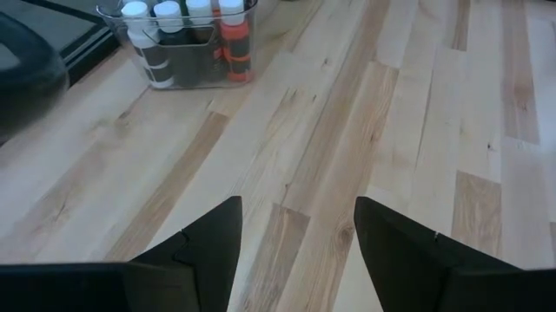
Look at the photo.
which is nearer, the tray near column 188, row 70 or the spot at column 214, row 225 It's the spot at column 214, row 225.
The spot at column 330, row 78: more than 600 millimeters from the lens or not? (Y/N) N
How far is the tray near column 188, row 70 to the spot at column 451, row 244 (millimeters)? Best guess: 345 millimeters.
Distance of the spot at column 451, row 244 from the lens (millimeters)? It's 70 millimeters away.
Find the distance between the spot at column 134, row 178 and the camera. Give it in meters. Its depth is about 0.299 meters.
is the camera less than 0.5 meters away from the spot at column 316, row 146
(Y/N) Y
